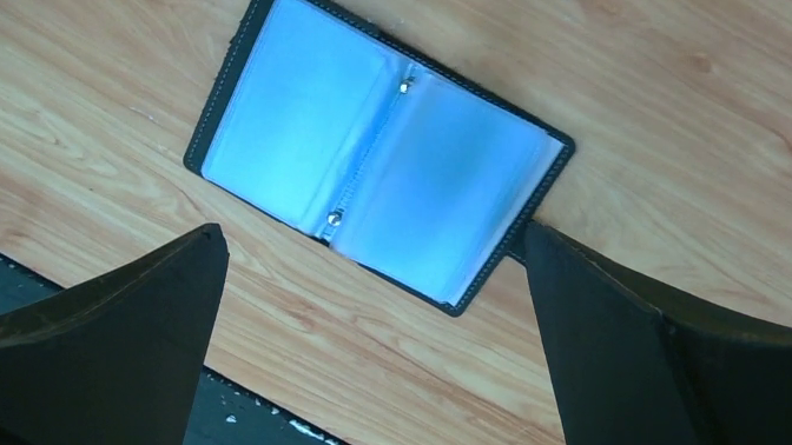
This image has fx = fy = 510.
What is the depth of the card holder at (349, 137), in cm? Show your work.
Real size ≈ 10.0 cm
Edges: (317, 240), (423, 56)
Size in the image = √((423 − 317)² + (240 − 56)²) = 212 px
Depth = focal length × real size ÷ size in the image = 510 × 10.0 ÷ 212 = 24.1 cm
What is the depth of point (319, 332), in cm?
27.0
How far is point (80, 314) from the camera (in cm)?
8.3
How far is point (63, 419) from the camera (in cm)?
7.4
